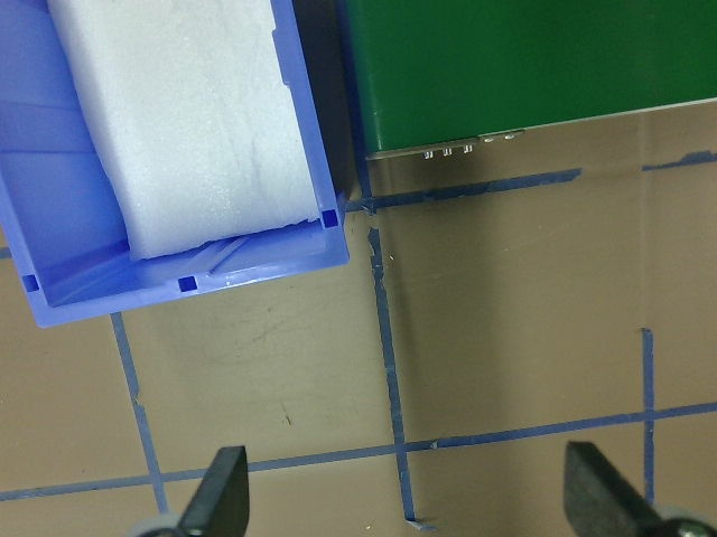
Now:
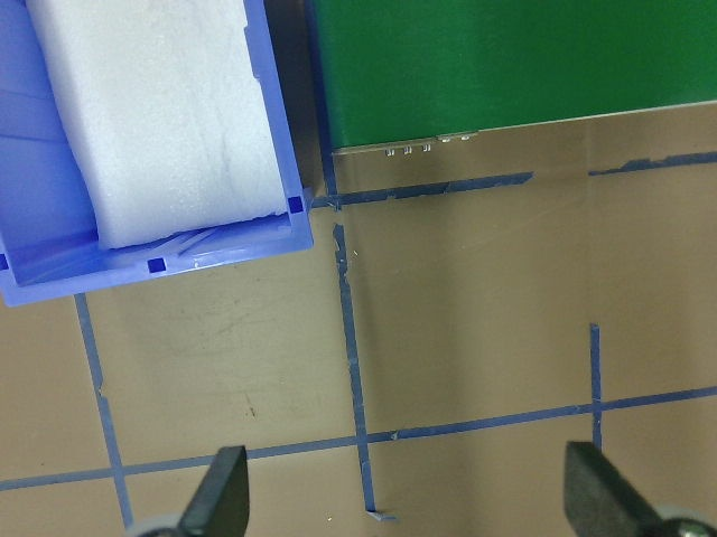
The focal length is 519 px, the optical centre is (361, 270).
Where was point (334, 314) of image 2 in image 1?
[370, 321]
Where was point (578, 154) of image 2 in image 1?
[631, 148]
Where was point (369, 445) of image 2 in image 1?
[407, 454]
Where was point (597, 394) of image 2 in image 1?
[650, 402]
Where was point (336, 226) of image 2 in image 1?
[371, 230]
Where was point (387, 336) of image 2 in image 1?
[425, 343]
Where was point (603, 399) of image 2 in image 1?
[656, 408]
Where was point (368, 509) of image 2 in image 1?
[407, 518]
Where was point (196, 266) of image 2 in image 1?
[228, 284]
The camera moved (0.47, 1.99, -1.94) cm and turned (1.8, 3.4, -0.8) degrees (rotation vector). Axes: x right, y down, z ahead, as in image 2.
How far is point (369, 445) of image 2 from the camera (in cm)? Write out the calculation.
Same point in image 1: (407, 454)
Lens distortion: small
With the camera's turn undone = (407, 454) rotated by (-1.8, -3.4, 0.8) degrees = (374, 472)
Shift in y = 472 − 445 = 27 px
Pixels from centre = 472 − 270 = 202 px
Depth = (focal length × move down − pixels from centre × move ahead) ÷ shift = (519 × 1.99 − 202 × (-1.94)) ÷ 27 = (1032.81 − (-391.88)) ÷ 27 = 1424.69 ÷ 27 = 52.8 cm
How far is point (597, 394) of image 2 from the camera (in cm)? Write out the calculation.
Same point in image 1: (650, 402)
Lens distortion: small
With the camera's turn undone = (650, 402) rotated by (-1.8, -3.4, 0.8) degrees = (611, 419)
Shift in y = 419 − 394 = 25 px
Pixels from centre = 419 − 270 = 149 px
Depth = (focal length × move down − pixels from centre × move ahead) ÷ shift = (519 × 1.99 − 149 × (-1.94)) ÷ 25 = (1032.81 − (-289.06)) ÷ 25 = 1321.87 ÷ 25 = 52.9 cm
